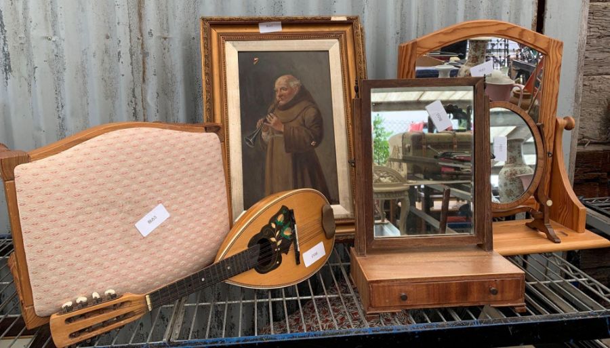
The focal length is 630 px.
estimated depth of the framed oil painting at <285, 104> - 4.7 feet
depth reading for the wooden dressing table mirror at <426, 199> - 4.3 feet
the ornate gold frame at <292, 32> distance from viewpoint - 4.6 feet
